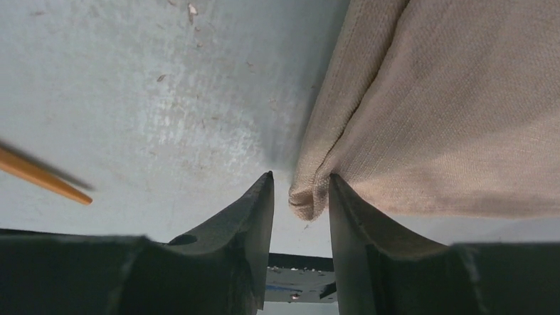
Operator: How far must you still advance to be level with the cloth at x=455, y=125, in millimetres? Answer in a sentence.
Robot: The along-axis distance from the fingertips to the cloth at x=455, y=125 works out to 6 millimetres.
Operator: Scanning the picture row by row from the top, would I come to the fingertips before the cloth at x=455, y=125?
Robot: No.
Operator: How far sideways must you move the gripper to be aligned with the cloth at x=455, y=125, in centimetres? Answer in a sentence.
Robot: To be in line with the cloth at x=455, y=125, the fingertips should slide 6.6 centimetres to the right.
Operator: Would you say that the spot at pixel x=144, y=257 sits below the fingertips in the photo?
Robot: Yes.
